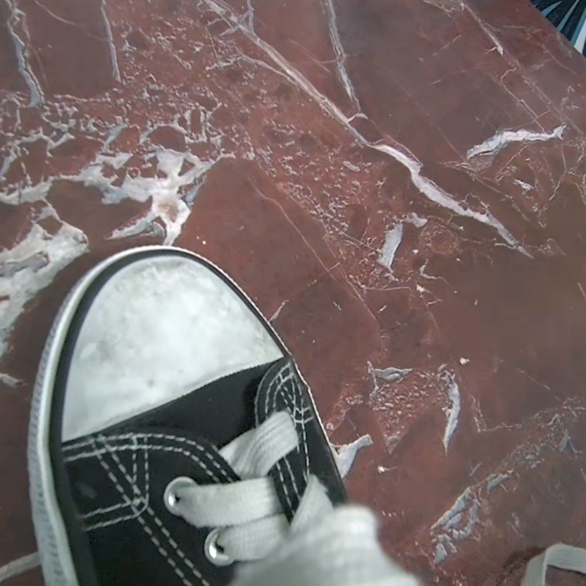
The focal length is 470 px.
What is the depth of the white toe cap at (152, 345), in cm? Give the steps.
Real size: about 4.2 cm
Edges: (122, 268), (173, 398)
Size in pixels = sqrt((173 - 122)^2 + (398 - 268)^2) = 140 px
Depth = focal length * real size / size in pixels = 470 * 4.2 / 140 = 14.1 cm
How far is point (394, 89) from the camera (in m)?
0.31
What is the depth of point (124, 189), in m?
0.21
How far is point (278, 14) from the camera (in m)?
0.30
